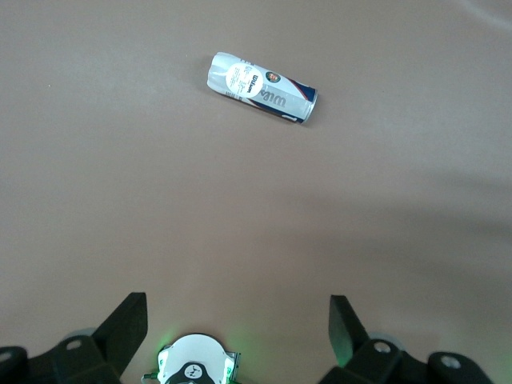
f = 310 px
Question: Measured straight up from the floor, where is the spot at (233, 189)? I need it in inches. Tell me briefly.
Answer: The spot at (233, 189) is 0.0 in above the floor.

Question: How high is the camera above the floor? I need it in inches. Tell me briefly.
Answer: The camera is 27.1 in above the floor.

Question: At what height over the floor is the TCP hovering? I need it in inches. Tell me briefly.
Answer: The tool tip's height over the floor is 21.2 in.

